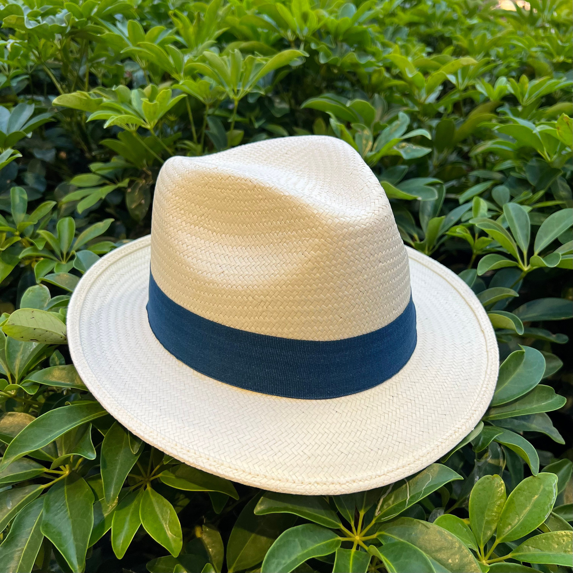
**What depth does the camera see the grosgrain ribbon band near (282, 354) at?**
Looks like 47.0 cm.

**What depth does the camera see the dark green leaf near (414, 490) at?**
Looks like 45.1 cm.

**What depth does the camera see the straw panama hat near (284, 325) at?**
Looks like 46.4 cm.

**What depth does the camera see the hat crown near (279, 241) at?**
Looks like 46.3 cm.

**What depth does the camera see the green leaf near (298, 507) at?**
Looks like 44.5 cm.

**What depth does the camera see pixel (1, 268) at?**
Looks like 58.5 cm.

